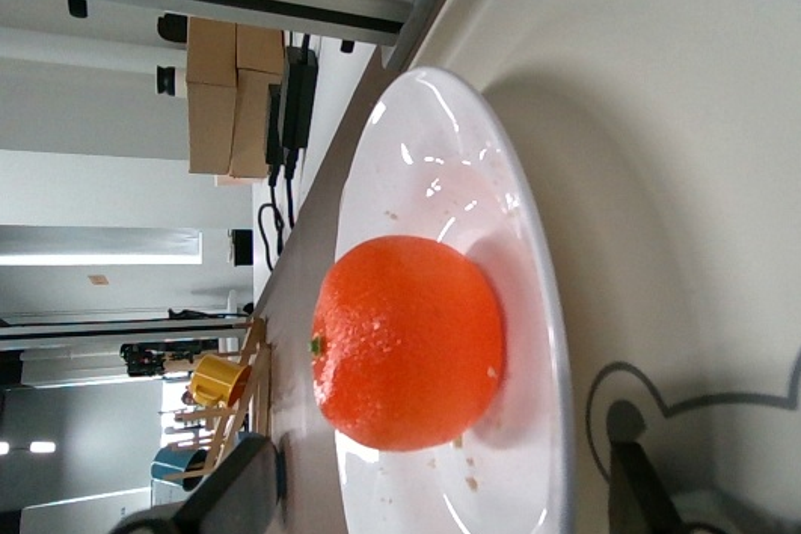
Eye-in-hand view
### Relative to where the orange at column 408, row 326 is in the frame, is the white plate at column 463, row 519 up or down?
down

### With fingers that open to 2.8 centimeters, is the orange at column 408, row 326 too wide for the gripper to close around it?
Yes.

